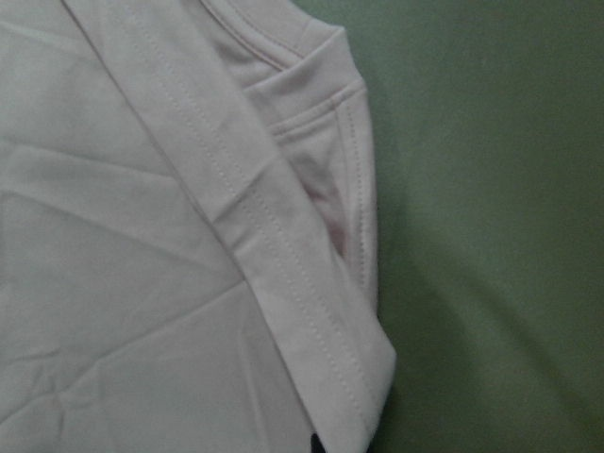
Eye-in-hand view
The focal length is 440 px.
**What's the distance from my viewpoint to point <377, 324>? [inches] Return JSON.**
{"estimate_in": 5.9}

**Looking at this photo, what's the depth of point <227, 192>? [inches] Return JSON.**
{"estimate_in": 6.3}

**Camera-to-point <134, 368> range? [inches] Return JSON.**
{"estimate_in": 6.5}

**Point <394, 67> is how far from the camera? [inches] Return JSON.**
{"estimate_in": 6.3}

